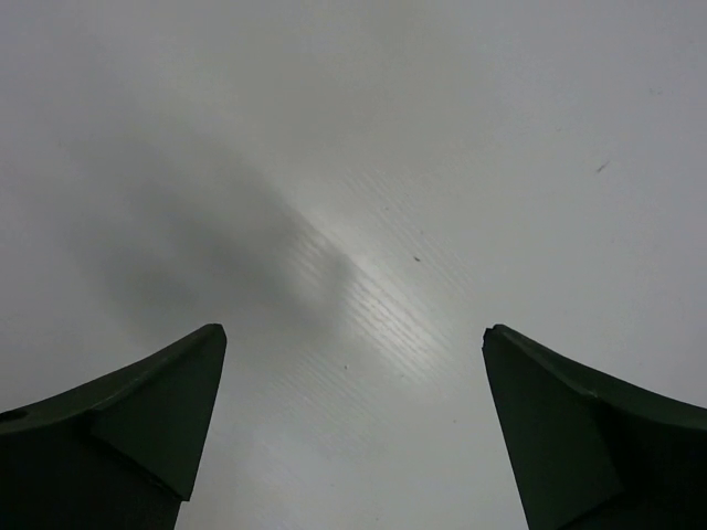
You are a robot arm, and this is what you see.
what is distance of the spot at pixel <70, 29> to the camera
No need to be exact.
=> 26 cm.
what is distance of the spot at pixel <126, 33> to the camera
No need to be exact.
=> 26 cm.
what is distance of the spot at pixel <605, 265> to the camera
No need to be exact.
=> 33 cm.
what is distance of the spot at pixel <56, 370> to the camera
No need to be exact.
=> 27 cm.
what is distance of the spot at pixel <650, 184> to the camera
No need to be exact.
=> 34 cm.
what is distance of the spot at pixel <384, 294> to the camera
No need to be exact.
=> 30 cm.
